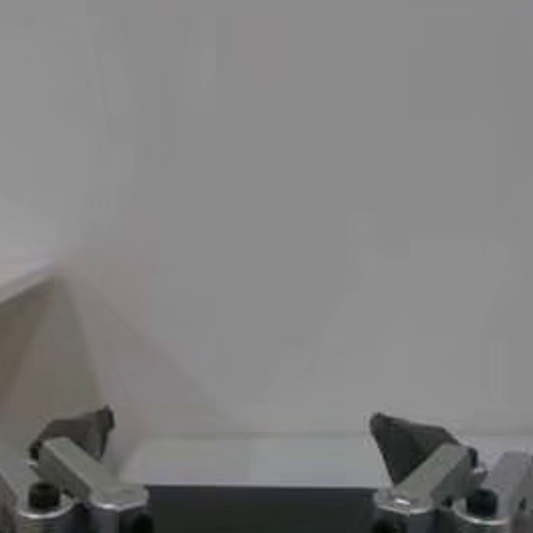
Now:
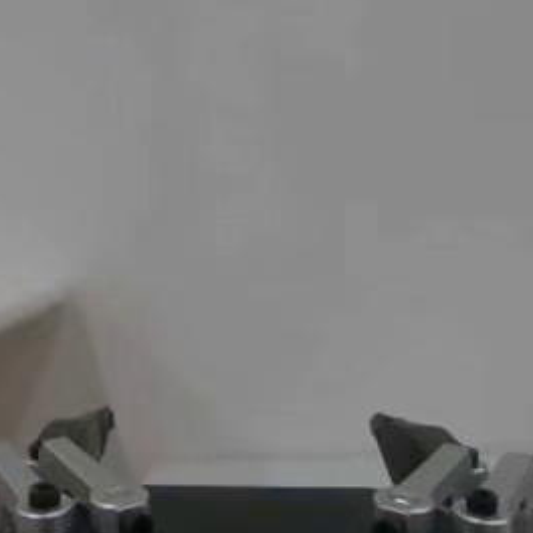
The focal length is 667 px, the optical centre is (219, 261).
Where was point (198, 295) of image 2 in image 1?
[188, 276]
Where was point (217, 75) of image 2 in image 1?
[210, 53]
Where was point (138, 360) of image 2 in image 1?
[126, 340]
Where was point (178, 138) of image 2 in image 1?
[170, 117]
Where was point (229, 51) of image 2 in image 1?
[223, 29]
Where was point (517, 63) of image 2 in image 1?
[515, 49]
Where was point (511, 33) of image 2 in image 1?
[510, 18]
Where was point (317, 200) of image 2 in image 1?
[310, 183]
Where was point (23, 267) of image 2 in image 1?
[10, 245]
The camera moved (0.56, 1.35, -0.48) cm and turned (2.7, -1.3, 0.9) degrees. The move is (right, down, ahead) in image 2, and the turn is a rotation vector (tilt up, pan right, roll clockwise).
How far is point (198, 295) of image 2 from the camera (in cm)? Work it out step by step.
Same point in image 1: (188, 276)
Lens distortion: small
Corrected for the turn = (188, 276) rotated by (-2.7, 1.3, -0.9) degrees = (204, 308)
Parallax in y = 308 - 295 = 13 px
Pixels from centre = 308 - 261 = 47 px
Depth = (focal length * move down - pixels from centre * move ahead) / parallax = (667 * 1.35 - 47 * (-0.48)) / 13 = (900.45 - (-22.56)) / 13 = 923.01 / 13 = 71.0 cm
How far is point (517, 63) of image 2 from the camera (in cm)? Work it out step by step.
Same point in image 1: (515, 49)
Lens distortion: small
Corrected for the turn = (515, 49) rotated by (-2.7, 1.3, -0.9) degrees = (526, 76)
Parallax in y = 76 - 63 = 13 px
Pixels from centre = 76 - 261 = -185 px
Depth = (focal length * move down - pixels from centre * move ahead) / parallax = (667 * 1.35 - (-185) * (-0.48)) / 13 = (900.45 - 88.8) / 13 = 811.65 / 13 = 62.4 cm
